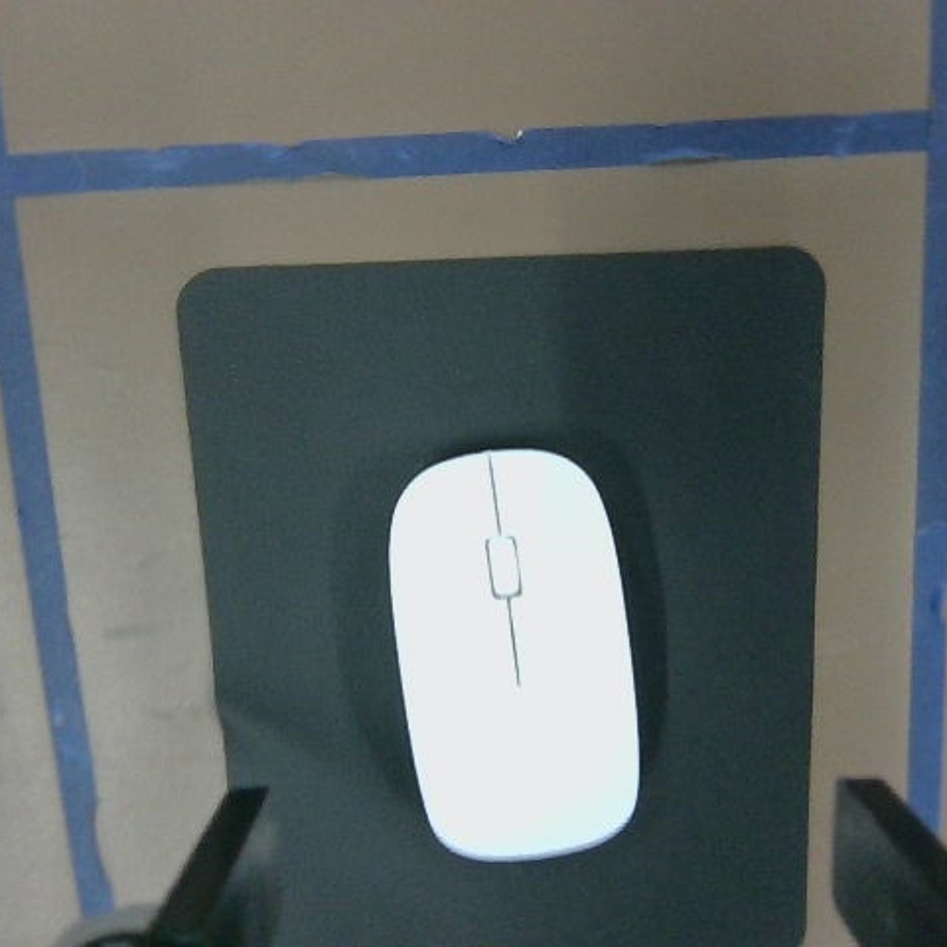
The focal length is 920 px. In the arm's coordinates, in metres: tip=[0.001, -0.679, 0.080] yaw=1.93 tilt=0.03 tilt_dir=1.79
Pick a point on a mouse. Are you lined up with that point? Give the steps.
Mouse: at (506, 577)
Spot straight below the gripper: (522, 673)
Error right in the picture ≈ -0.004 m
Error up in the picture ≈ 0.025 m
Picture right, in the arm's axes = (cos(yaw), sin(yaw)) = (cos(1.93), sin(1.93)) = (-0.352, 0.936)
Picture up, in the arm's axes = (-sin(yaw), cos(yaw)) = (-0.936, -0.352)
Move = error right × picture right + error up × picture up = -0.004 × (-0.352, 0.936) + 0.025 × (-0.936, -0.352) = (-0.022, -0.013) m
New position = tip + move = (0.001, -0.679) + (-0.022, -0.013) = (-0.021, -0.692) m
Length of the move = √((-0.022)² + (-0.013)²) = 0.026 m
Lined up (within 0.02 m)? 0.026 ≥ 0.02, so no
